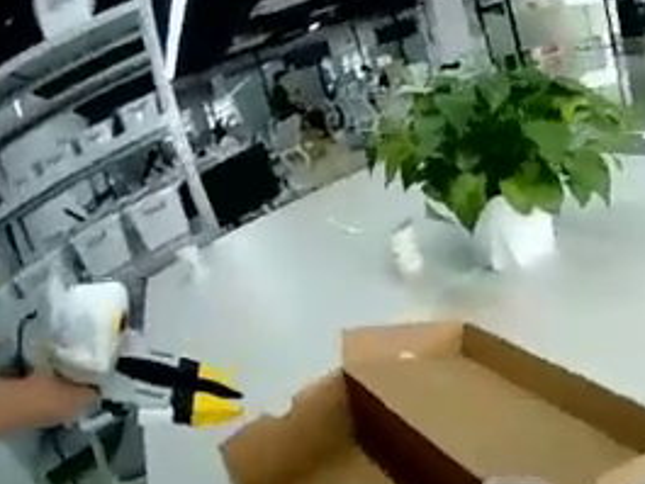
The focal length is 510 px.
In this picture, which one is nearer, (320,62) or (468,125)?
(468,125)

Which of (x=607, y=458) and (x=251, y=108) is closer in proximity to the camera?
(x=607, y=458)

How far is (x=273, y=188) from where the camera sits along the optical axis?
3.030 m

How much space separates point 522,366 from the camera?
47.3 cm

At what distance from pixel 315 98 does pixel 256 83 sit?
814 mm

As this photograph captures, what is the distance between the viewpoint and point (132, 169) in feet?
16.340

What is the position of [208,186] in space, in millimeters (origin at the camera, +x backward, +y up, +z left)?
(-2812, 307, 653)

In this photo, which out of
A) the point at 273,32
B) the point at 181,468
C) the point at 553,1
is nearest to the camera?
the point at 181,468

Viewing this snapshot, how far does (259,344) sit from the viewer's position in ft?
2.814

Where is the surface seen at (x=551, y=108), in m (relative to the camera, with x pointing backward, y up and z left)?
(-0.630, 0.188, -0.298)

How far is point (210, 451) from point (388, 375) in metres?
0.294

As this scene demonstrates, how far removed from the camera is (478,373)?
50.8 cm

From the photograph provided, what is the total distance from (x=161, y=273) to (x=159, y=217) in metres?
0.725

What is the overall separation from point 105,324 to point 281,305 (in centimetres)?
60.7

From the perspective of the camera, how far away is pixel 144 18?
2070 millimetres

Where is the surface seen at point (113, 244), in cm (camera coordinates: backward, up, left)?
(-229.7, 0.7, 101.3)

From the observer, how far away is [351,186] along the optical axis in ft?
5.704

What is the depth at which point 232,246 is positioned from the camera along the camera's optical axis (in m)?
1.586

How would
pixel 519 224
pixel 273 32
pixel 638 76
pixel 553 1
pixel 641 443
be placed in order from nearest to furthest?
pixel 641 443
pixel 519 224
pixel 638 76
pixel 553 1
pixel 273 32

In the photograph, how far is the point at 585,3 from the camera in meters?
5.217

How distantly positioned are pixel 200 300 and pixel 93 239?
1.329 metres

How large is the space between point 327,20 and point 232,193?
14.556ft

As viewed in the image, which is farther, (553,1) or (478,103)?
(553,1)
